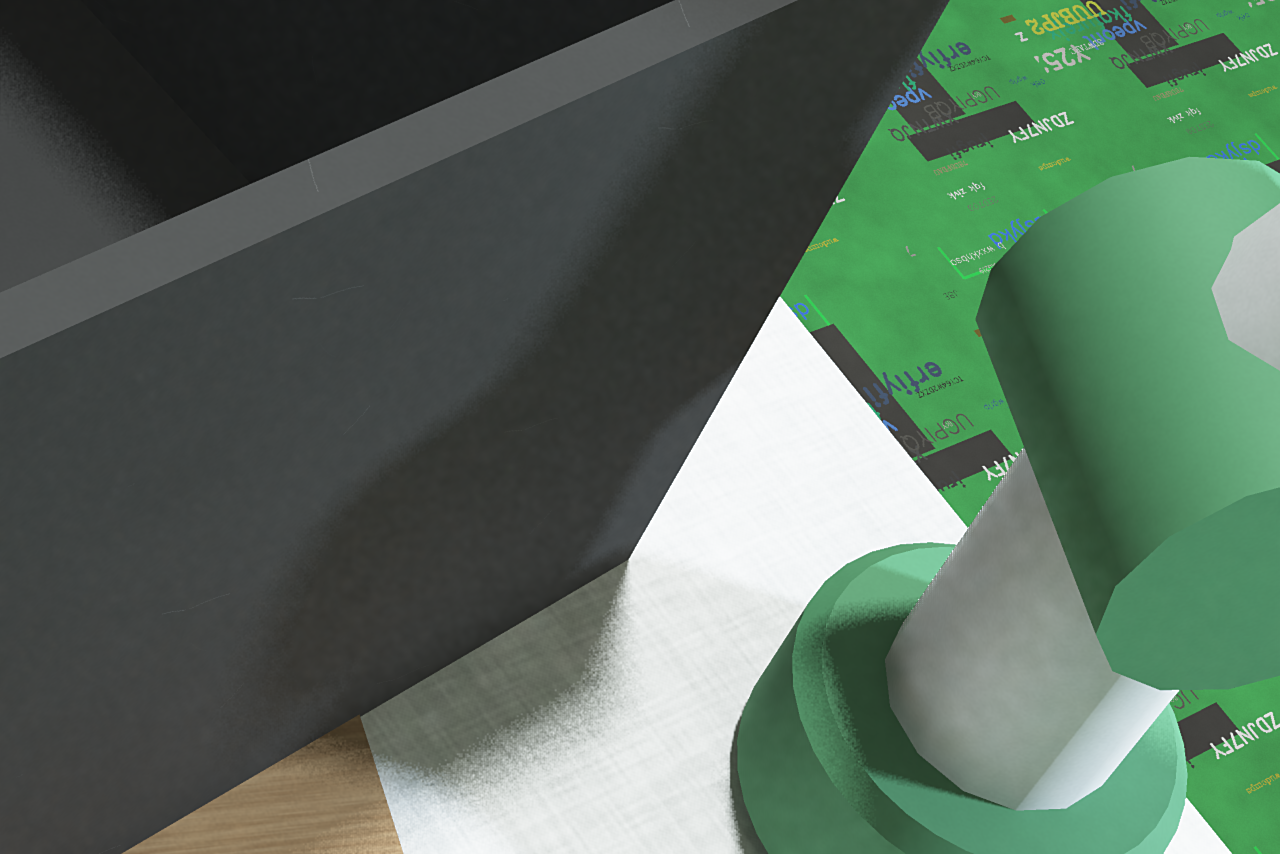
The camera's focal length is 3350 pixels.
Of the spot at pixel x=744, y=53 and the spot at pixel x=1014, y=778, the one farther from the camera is the spot at pixel x=1014, y=778.
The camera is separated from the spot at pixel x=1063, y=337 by 529 mm.
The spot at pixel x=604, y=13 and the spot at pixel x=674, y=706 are 130 mm apart.
